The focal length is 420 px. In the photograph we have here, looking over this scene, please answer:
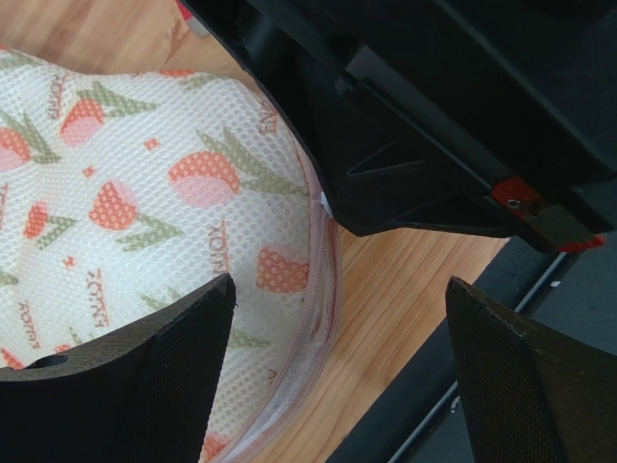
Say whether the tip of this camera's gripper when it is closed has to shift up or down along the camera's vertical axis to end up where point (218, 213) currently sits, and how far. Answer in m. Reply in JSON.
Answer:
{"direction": "up", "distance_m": 0.027}

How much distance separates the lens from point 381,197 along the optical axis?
4.82 inches

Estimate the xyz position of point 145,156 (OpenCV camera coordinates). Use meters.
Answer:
(-0.065, -0.030, 0.173)

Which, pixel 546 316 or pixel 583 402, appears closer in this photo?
pixel 583 402

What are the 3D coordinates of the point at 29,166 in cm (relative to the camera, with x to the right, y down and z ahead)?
(-12.4, -2.9, 19.4)

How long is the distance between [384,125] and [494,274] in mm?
151

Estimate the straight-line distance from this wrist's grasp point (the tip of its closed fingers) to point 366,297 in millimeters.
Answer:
58

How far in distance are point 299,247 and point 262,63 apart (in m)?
0.08

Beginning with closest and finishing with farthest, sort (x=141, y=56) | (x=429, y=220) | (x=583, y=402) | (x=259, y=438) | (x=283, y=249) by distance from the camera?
(x=583, y=402), (x=429, y=220), (x=283, y=249), (x=259, y=438), (x=141, y=56)

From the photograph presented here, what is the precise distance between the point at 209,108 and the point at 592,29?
5.52 inches

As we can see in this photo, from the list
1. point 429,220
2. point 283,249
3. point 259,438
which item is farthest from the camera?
point 259,438

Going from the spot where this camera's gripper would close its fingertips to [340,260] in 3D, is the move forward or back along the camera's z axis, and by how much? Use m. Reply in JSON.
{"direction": "forward", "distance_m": 0.033}

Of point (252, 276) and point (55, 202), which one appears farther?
point (55, 202)

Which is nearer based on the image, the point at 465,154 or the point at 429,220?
the point at 465,154

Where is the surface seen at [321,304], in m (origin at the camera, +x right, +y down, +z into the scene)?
(0.005, 0.029, 0.166)

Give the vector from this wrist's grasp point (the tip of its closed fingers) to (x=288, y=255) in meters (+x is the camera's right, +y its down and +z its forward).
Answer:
(-0.018, -0.012, 0.006)

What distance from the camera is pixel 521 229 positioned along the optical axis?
7.1cm

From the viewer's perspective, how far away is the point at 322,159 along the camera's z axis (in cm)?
11.9

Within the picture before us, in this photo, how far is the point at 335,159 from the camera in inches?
4.62

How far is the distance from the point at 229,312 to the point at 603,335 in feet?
0.53

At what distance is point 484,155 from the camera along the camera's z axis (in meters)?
0.06

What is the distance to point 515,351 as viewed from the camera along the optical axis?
0.282 feet

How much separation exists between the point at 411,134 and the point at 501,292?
15.2cm

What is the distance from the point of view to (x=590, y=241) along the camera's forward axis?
0.209ft

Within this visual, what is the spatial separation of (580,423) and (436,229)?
58 millimetres

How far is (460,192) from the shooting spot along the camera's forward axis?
10.1cm

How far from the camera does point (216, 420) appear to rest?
16.0 centimetres
